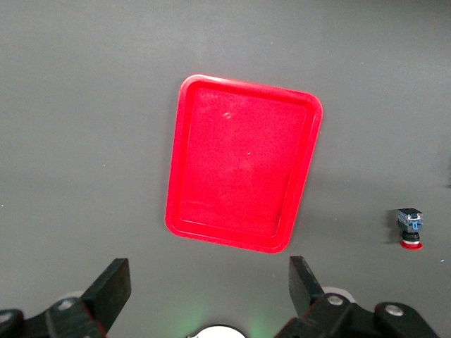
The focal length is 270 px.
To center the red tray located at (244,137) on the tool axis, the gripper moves 0.04 m right and 0.10 m up.
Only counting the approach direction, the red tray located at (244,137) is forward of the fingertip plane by 0.39 m.
